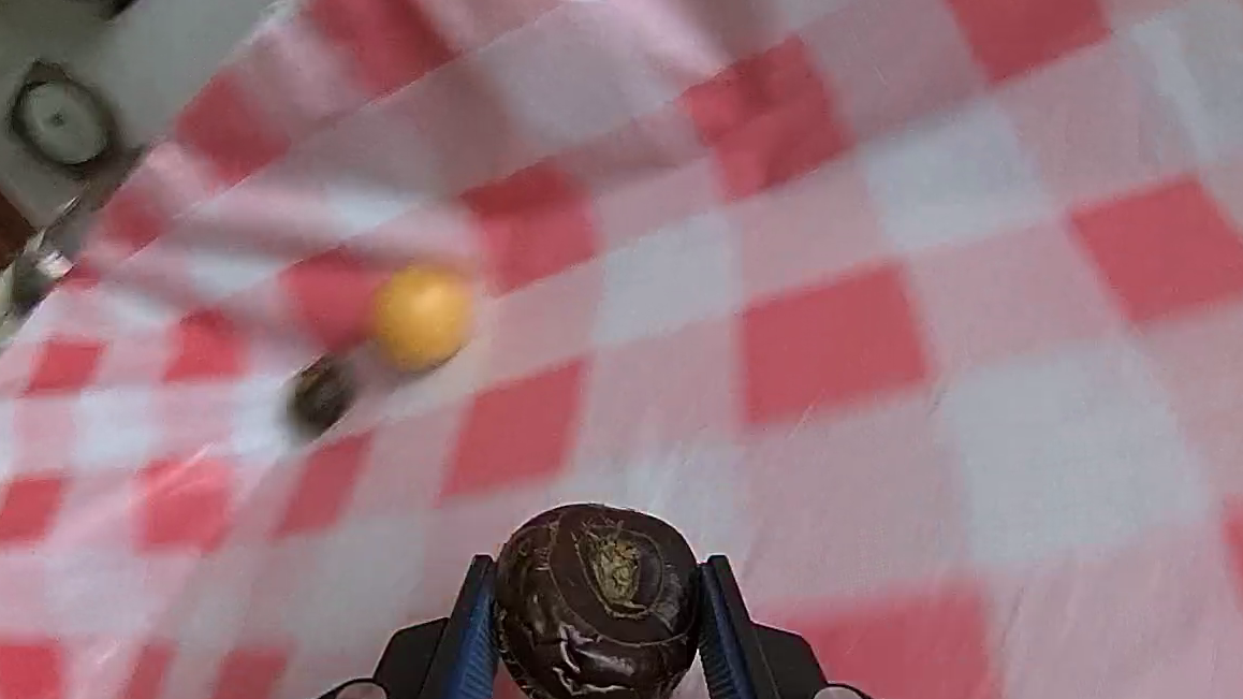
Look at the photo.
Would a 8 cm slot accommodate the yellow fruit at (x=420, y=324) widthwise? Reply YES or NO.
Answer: YES
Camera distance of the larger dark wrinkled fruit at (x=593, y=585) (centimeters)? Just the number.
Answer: 10.5
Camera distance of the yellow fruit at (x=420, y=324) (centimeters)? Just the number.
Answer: 27.1
